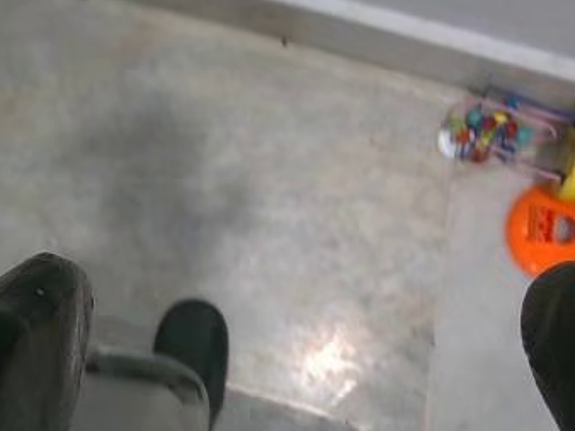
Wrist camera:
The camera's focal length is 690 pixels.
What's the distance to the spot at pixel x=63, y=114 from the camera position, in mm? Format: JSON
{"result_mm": 649}

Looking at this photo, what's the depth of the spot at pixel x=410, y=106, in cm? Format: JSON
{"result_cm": 66.1}

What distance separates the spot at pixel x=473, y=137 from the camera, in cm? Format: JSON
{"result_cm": 65.2}

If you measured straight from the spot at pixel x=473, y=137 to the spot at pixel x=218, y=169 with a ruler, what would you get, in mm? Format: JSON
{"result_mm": 239}

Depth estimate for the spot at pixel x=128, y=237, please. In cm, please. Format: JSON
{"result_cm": 64.1}

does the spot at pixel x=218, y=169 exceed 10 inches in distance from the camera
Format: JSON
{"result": true}

